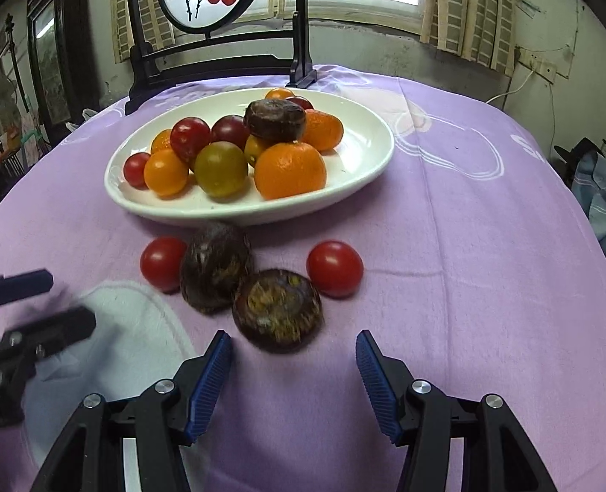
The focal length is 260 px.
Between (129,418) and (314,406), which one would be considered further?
(314,406)

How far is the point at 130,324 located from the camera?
124 mm

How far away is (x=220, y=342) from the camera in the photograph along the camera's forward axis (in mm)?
103

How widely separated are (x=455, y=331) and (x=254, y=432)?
4.52 inches

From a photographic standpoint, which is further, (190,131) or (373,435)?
(190,131)

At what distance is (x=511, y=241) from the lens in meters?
0.161

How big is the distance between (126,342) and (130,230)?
9.2 cm

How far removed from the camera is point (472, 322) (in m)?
0.124

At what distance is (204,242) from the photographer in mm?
115

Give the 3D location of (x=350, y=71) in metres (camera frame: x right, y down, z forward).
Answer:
(0.098, -0.356, 0.441)

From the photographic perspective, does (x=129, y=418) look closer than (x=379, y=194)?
Yes

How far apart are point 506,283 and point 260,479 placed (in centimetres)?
18.5

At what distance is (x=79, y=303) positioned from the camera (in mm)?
130

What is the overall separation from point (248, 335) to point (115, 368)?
0.083 m

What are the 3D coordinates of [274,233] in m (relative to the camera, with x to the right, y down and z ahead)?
(-0.018, -0.008, 0.169)

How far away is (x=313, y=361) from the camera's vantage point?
0.381 ft

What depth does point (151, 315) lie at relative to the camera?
0.128m

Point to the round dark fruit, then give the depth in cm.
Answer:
(277, 309), 11.2 cm
